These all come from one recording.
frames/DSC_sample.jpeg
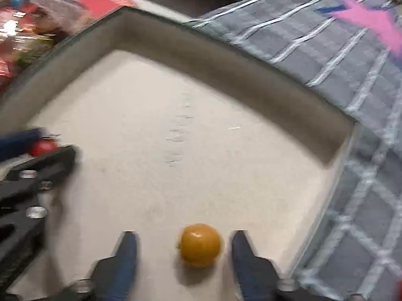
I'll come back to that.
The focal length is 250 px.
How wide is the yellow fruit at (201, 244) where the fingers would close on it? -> approx. 2.2 centimetres
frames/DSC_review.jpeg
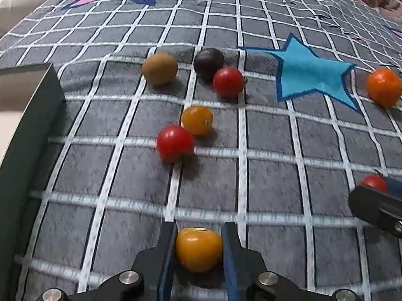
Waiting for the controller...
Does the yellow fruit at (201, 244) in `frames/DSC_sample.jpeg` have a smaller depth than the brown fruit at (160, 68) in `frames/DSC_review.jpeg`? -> yep
